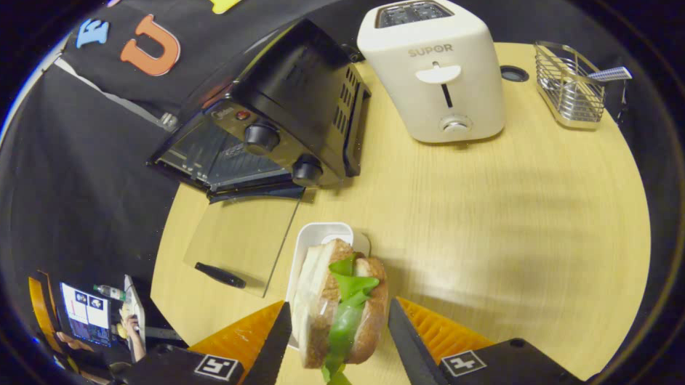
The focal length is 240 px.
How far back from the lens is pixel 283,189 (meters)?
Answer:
0.339 meters
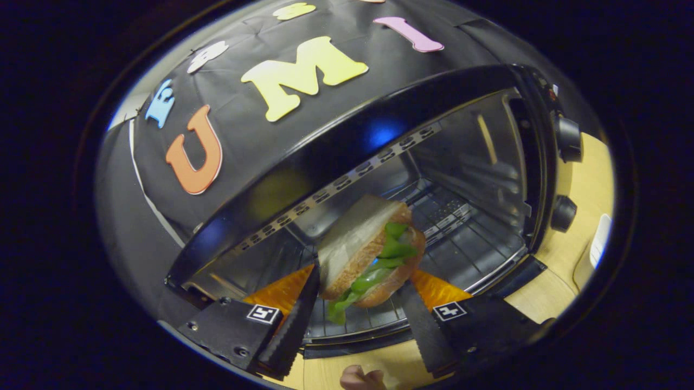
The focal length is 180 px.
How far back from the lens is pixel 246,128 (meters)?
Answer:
0.439 meters
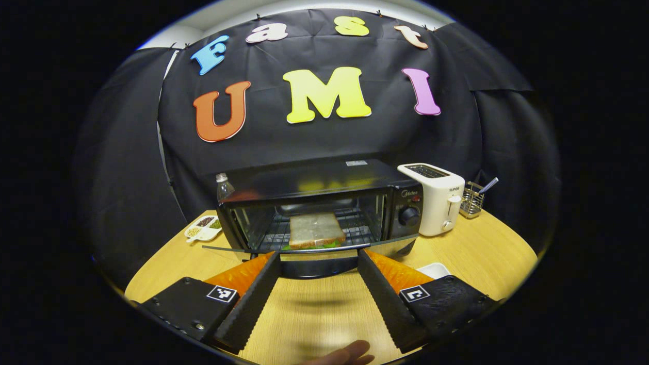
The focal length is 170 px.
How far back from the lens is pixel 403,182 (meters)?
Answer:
0.220 meters
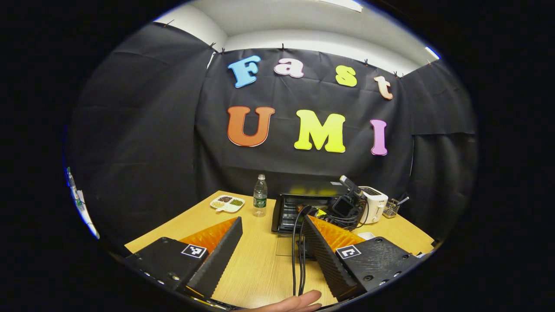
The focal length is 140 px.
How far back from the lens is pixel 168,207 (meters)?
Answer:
0.596 meters
